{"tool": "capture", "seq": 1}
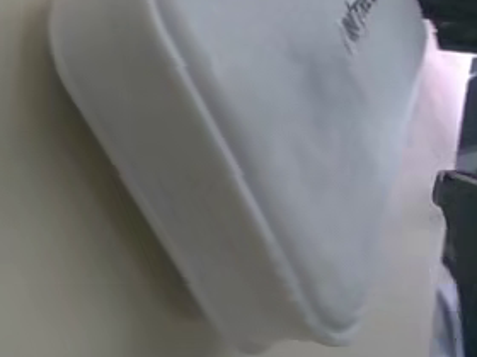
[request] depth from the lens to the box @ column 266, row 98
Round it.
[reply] approx. 5 inches
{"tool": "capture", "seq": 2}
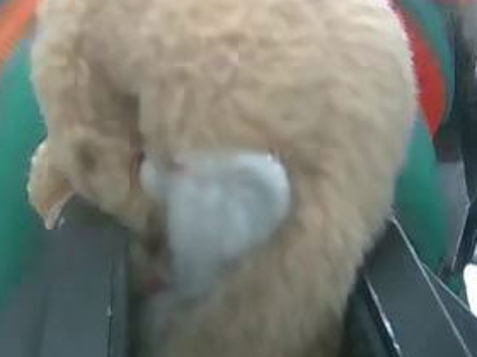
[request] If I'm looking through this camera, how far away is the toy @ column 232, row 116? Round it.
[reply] approx. 3 inches
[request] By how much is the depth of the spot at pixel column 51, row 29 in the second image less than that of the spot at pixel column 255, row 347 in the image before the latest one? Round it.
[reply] 2 inches
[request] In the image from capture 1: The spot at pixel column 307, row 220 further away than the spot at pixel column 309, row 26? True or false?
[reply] false
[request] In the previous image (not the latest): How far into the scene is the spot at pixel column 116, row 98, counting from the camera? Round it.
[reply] approx. 4 inches
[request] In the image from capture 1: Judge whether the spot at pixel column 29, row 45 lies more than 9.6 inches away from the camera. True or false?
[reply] false
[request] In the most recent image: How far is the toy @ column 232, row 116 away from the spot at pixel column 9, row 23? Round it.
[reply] approx. 2 inches
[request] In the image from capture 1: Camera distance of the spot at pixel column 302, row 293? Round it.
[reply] approx. 5 inches
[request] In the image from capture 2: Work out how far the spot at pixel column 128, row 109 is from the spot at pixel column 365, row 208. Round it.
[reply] approx. 1 inch
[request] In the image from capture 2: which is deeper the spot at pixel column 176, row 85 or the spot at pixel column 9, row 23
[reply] the spot at pixel column 9, row 23
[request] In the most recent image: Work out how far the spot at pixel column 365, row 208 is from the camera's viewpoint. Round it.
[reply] approx. 3 inches
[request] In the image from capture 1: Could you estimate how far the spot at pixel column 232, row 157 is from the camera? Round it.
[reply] approx. 4 inches
